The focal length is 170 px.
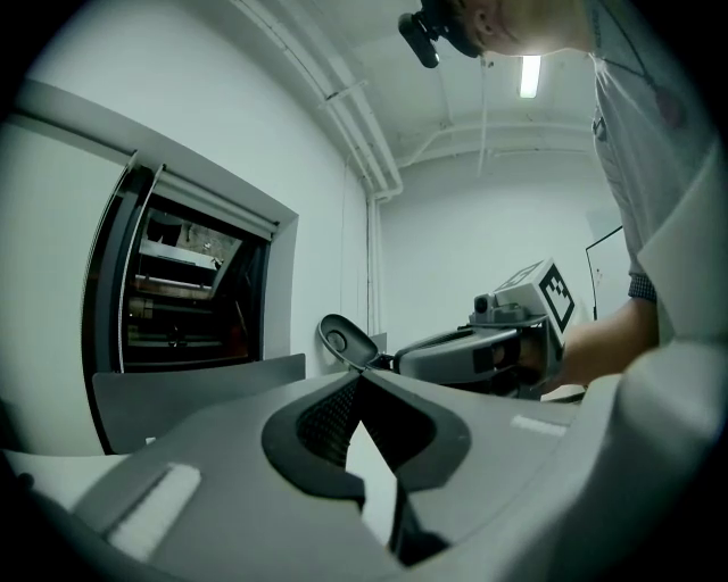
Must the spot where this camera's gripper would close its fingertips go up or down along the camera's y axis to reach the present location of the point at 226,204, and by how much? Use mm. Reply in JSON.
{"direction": "up", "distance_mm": 479}

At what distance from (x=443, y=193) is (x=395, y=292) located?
4.923ft

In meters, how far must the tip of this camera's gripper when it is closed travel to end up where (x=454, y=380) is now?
0.073

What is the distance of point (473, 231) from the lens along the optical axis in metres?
1.782

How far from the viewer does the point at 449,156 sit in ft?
6.731

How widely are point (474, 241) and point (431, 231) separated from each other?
539mm

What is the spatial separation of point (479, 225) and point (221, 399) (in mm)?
2584

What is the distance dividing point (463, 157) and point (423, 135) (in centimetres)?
67.5

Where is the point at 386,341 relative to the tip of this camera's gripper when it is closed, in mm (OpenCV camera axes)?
(284, 571, 1779)

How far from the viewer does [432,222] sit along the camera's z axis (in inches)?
79.30

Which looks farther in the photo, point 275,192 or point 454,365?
point 275,192

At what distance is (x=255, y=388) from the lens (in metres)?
0.537

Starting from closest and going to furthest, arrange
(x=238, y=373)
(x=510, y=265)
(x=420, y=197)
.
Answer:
1. (x=238, y=373)
2. (x=510, y=265)
3. (x=420, y=197)

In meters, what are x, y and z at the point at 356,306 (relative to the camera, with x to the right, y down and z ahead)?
(-0.038, 0.183, 1.609)

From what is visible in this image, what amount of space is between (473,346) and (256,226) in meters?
1.121

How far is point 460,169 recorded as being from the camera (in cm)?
195.5

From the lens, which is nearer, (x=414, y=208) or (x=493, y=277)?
(x=493, y=277)

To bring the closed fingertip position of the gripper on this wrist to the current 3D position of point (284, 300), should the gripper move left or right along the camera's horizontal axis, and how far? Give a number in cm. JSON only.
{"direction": "left", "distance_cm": 41.5}

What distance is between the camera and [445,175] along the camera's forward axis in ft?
6.677

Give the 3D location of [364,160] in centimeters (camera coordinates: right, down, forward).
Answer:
(4.4, -138.6, 162.5)

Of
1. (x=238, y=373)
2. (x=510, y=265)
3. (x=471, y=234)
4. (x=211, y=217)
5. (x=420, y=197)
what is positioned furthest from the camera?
(x=420, y=197)

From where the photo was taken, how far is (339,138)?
1.387 meters

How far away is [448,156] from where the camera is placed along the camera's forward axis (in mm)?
2059

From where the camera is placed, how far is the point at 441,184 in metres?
2.037

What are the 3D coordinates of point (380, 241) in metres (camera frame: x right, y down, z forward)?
(0.258, -0.595, 2.175)

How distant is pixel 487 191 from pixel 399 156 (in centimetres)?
136.2

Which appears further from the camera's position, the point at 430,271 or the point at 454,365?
the point at 430,271
